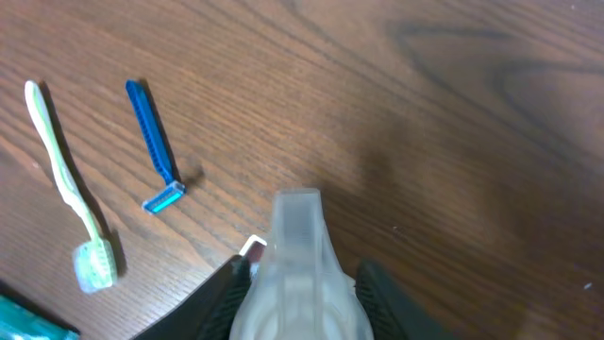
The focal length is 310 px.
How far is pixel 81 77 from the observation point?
0.896 feet

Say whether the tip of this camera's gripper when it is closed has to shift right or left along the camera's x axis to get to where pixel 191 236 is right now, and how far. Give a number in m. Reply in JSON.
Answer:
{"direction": "left", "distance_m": 0.086}

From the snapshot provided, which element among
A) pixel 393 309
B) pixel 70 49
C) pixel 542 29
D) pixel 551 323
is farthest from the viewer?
pixel 70 49

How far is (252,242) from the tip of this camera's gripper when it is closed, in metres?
0.151

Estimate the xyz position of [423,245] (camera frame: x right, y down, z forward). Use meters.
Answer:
(0.095, 0.058, 0.233)

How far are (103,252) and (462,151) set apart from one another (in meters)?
0.292

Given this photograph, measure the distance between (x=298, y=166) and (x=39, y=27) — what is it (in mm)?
278

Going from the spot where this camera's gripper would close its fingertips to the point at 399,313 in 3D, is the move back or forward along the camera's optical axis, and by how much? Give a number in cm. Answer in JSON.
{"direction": "back", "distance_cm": 2.8}

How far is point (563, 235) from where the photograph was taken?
22.9 cm

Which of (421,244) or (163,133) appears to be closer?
(421,244)

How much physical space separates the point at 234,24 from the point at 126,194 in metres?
0.175

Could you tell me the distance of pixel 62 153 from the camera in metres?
0.261

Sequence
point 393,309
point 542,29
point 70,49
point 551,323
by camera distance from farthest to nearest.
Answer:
point 70,49 > point 542,29 > point 551,323 > point 393,309

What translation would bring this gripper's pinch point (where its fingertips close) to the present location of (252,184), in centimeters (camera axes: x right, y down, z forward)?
(-3.8, -2.2, 15.3)

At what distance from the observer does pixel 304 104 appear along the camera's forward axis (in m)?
0.258

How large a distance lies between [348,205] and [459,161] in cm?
9.5

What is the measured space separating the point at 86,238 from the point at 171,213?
7.2 centimetres

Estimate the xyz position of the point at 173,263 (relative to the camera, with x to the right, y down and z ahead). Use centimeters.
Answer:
(-9.9, 7.4, 24.0)

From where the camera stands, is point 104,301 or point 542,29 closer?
point 104,301

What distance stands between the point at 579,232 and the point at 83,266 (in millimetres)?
371

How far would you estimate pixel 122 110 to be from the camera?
26.5cm

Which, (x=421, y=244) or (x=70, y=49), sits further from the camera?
(x=70, y=49)

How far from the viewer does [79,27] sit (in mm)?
282

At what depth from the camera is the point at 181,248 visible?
0.242 m

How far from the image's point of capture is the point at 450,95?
0.253 meters

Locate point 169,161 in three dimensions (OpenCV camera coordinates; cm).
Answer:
(-10.7, -0.6, 25.1)

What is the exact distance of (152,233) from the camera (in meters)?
0.245
